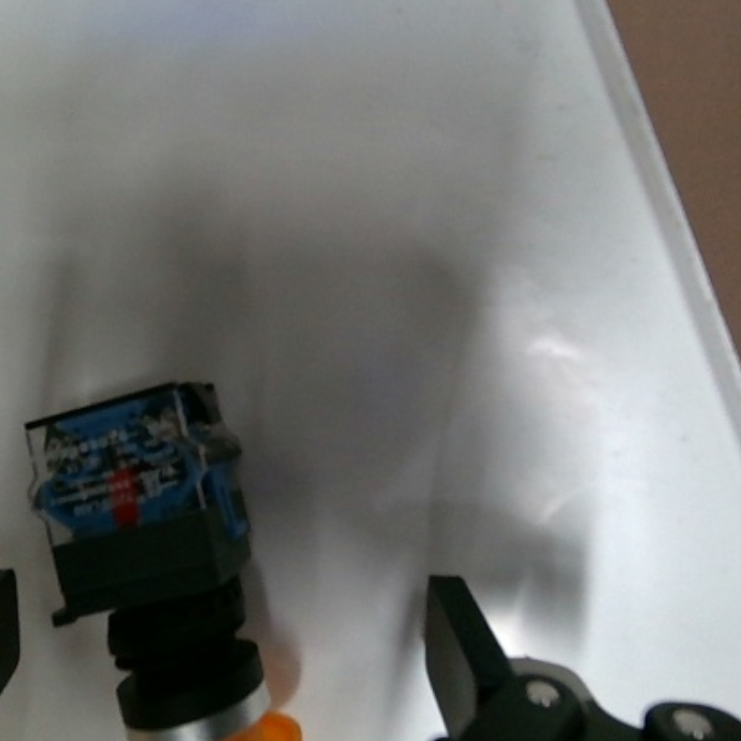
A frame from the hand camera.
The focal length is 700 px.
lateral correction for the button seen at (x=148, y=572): left
